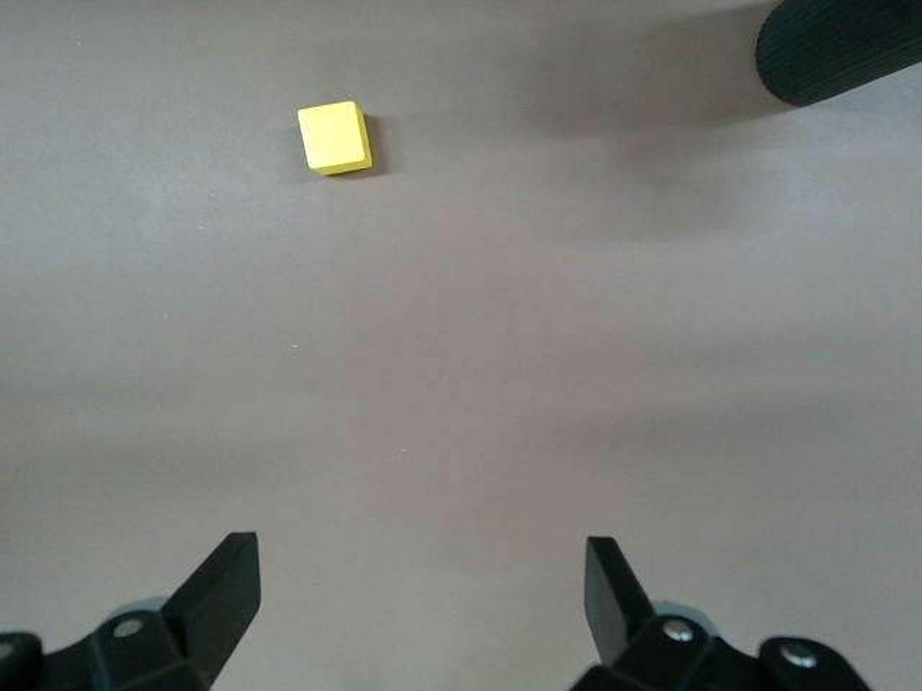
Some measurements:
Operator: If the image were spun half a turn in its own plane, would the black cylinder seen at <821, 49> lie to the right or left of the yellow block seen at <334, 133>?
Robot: left
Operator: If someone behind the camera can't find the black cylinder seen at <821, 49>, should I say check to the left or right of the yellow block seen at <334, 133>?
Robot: right
